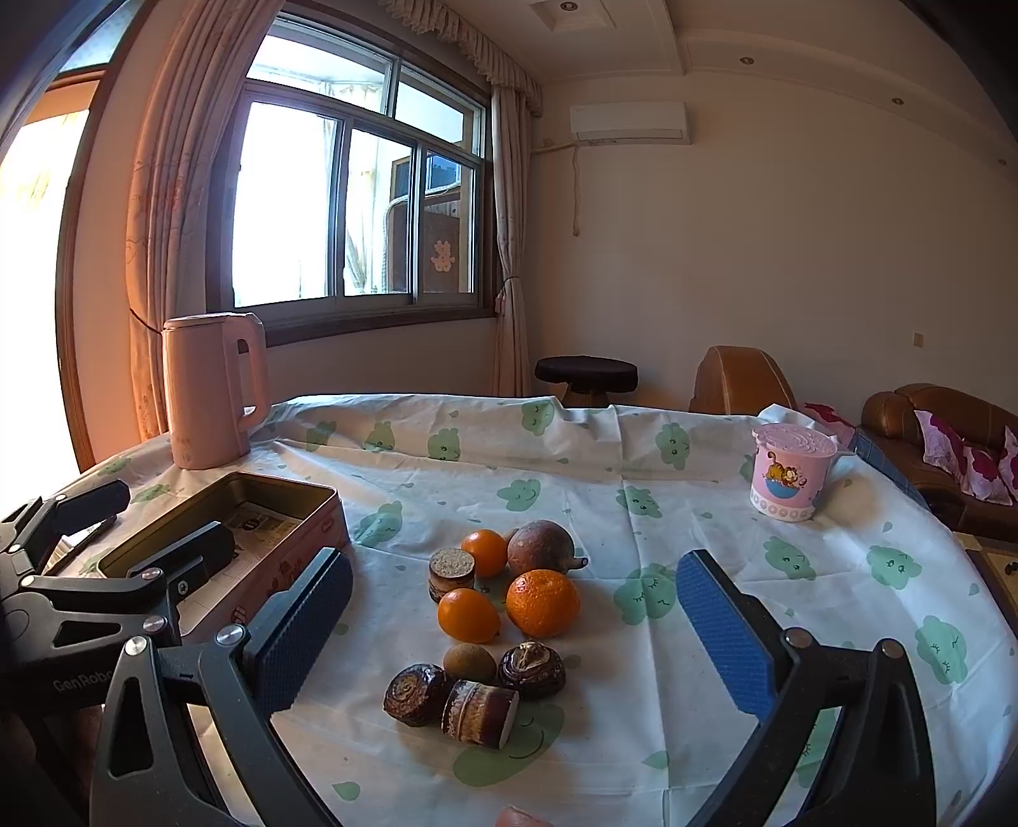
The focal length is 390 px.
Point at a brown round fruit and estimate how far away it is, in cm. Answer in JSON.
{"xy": [542, 544], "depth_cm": 26.2}
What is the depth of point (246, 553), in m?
0.280
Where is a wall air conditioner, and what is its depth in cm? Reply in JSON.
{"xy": [655, 121], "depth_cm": 177.1}
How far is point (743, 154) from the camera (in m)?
1.678
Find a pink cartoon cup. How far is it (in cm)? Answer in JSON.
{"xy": [793, 455], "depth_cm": 32.0}
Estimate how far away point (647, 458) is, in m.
0.451
